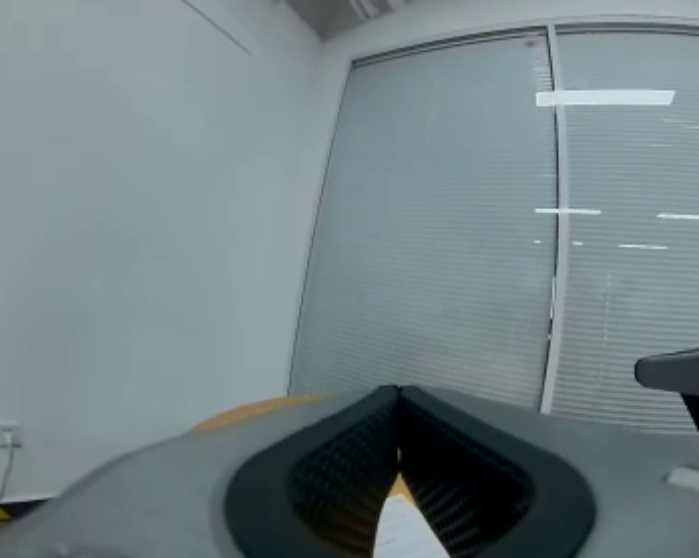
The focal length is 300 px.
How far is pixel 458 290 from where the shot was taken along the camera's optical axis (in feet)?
3.580

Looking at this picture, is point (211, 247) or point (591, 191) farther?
point (211, 247)

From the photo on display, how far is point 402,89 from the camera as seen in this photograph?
1.353 m

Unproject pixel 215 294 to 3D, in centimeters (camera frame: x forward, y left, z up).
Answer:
(138.8, 62.1, -7.7)

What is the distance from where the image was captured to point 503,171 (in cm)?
104.0

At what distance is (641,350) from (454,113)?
1.204 metres

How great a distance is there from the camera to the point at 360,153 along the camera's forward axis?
1434 mm

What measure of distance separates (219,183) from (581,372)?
1649mm

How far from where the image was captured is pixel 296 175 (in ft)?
5.310

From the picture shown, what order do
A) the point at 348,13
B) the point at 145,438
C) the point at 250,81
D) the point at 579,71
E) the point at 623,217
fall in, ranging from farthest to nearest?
the point at 348,13
the point at 250,81
the point at 145,438
the point at 579,71
the point at 623,217

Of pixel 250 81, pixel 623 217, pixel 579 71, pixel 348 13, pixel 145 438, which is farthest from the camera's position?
pixel 348 13

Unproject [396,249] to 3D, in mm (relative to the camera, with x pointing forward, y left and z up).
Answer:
(1255, -197, 121)

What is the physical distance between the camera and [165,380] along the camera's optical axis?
3.970 feet

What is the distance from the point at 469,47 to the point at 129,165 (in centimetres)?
162.7

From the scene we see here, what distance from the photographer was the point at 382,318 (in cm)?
125.1

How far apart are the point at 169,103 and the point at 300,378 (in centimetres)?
135.9

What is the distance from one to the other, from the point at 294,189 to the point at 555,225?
1283 millimetres

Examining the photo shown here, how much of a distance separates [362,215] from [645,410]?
4.411 ft

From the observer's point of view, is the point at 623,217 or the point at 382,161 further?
the point at 382,161

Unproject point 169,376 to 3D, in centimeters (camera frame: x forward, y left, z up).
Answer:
(122.4, 77.2, -42.6)

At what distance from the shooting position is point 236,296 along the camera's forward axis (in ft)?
4.857

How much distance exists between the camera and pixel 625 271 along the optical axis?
2.514ft
